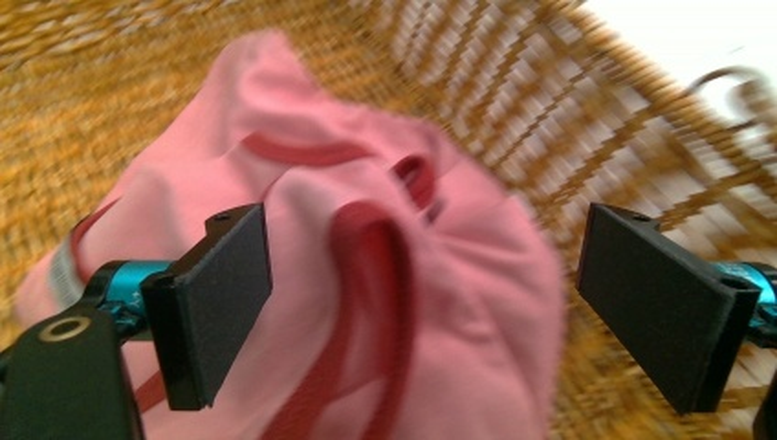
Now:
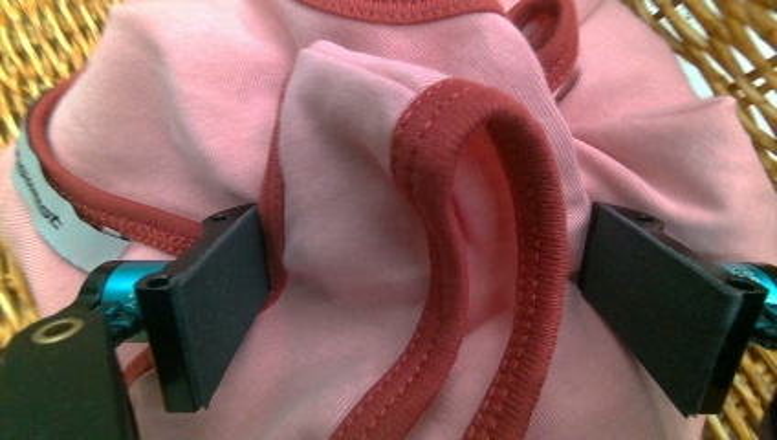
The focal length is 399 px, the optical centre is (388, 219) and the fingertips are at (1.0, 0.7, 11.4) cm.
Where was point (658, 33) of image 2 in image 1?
[491, 179]
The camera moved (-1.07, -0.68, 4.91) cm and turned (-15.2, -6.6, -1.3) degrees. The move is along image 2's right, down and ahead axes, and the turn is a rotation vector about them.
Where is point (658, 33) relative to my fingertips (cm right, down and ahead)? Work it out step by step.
In image 1: (491, 179)
Lens distortion: small
Corrected for the turn = (491, 179) rotated by (15.2, 6.6, 1.3) degrees = (553, 66)
Parallax in x = 553 − 658 = -105 px
Pixels from centre = 553 − 388 = 165 px
Depth = (focal length × move right − pixels from centre × move ahead) / parallax = (399 × (-1.07) − 165 × 4.91) / (-105) = (-426.93 − 810.15) / (-105) = -1237.08 / (-105) = 11.8 cm
Right of the camera ≈ 8.1 cm
Down from the camera ≈ -5.6 cm
From the fingertips = (right, down, depth) − fingertips = (8.1, -5.6, 11.8) − (1.0, 0.7, 11.4) = (7.1, -6.3, 0.4) cm
Between the fingers? no
